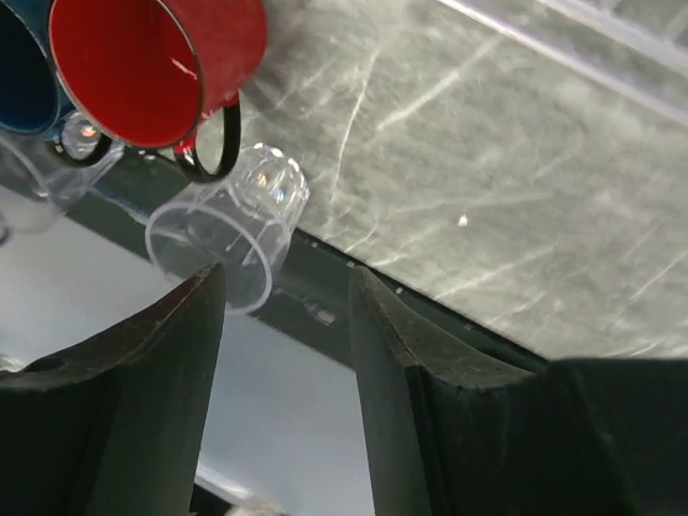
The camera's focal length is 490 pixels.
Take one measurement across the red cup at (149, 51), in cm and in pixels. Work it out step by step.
Real size: about 10.2 cm
Endpoints: (48, 26), (248, 77)
Size in the image = sqrt((248 - 48)^2 + (77 - 26)^2) = 206 px
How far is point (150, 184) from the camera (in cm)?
39.6
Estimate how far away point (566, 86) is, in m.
0.25
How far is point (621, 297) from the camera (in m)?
0.31
